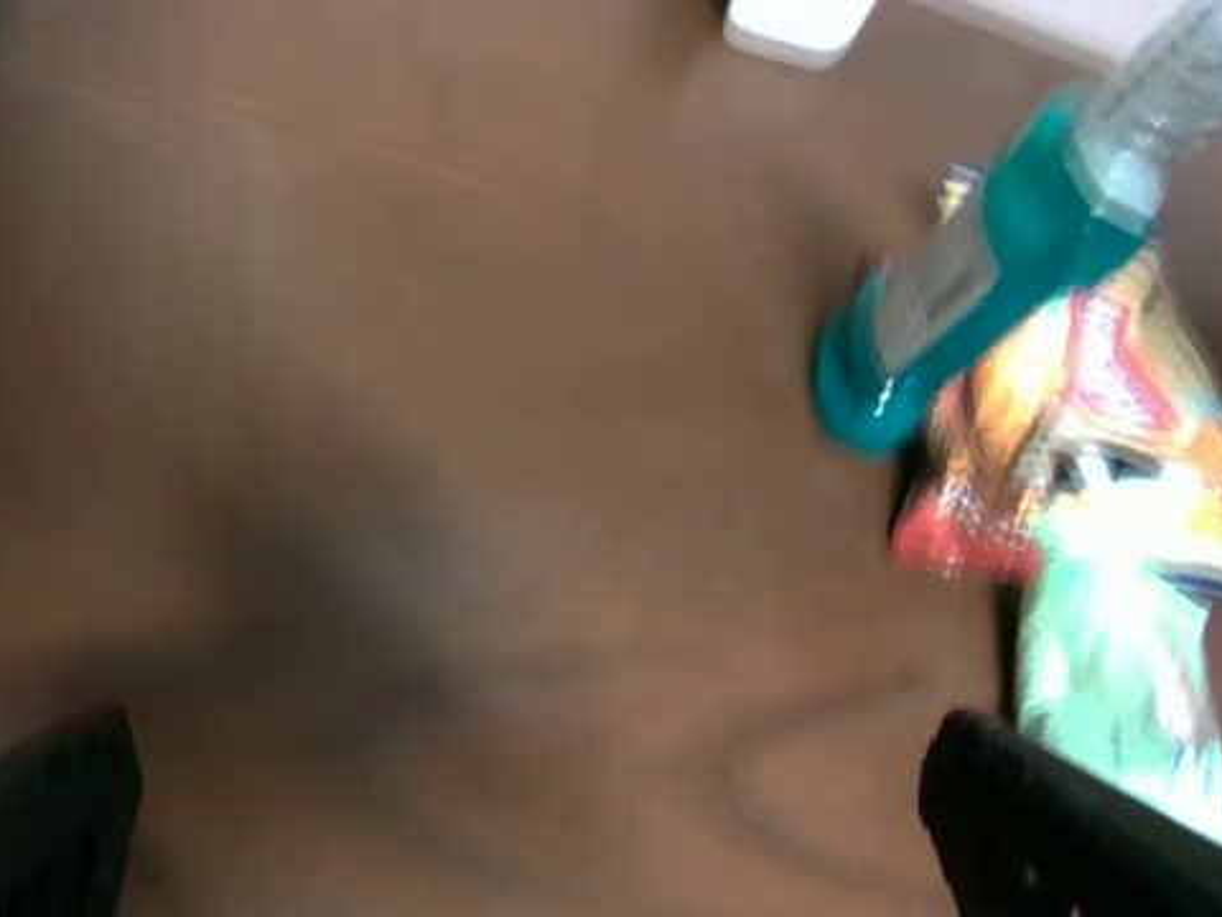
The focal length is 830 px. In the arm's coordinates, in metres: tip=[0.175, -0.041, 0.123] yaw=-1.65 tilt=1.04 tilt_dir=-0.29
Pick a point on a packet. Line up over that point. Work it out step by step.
Packet: at (1093, 383)
Where the gripper would land: (333, 866)
Offset right in the picture ≈ 0.308 m
Offset up in the picture ≈ 0.205 m
Picture right, in the arm's axes = (cos(yaw), sin(yaw)) = (cos(-1.65), sin(-1.65)) = (-0.079, -0.997)
Picture up, in the arm's axes = (-sin(yaw), cos(yaw)) = (0.997, -0.079)
Move = offset right · picture right + offset up · picture up = 0.308 · (-0.079, -0.997) + 0.205 · (0.997, -0.079) = (0.180, -0.323) m
New position = tip + move = (0.175, -0.041) + (0.180, -0.323) = (0.355, -0.364) m
Length of the move = √(0.180² + (-0.323)²) = 0.370 m
Lined up already (within 0.02 m)? 0.370 ≥ 0.02, so no
